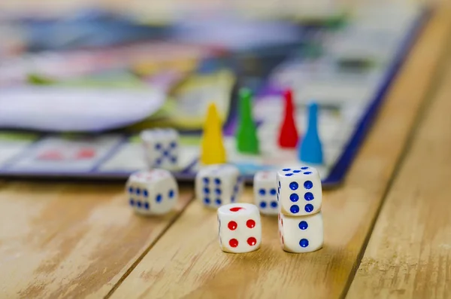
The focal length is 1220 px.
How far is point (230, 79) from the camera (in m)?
0.596
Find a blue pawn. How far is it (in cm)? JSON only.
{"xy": [311, 139], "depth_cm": 46.7}
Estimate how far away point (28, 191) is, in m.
0.458
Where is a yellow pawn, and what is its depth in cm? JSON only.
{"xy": [213, 138], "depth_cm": 47.2}
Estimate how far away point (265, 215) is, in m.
0.427
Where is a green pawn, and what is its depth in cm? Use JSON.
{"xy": [246, 126], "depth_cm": 48.7}
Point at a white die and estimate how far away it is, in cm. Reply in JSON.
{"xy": [152, 191], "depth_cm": 42.7}
